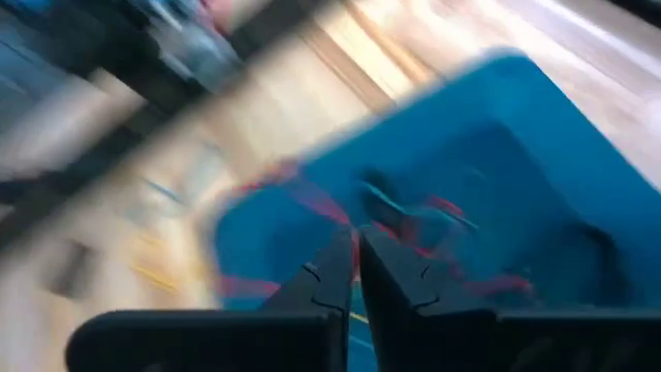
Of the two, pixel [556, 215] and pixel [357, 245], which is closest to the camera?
That's pixel [357, 245].
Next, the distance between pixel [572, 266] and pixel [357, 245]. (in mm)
Estimated: 200 millimeters.
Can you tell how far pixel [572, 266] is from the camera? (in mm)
Its depth is about 220 millimeters.
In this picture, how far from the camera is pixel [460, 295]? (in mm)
It's about 64 millimeters away.
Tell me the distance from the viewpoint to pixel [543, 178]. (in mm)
It's 246 millimeters away.
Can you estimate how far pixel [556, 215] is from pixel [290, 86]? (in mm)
Roughly 272 millimeters.
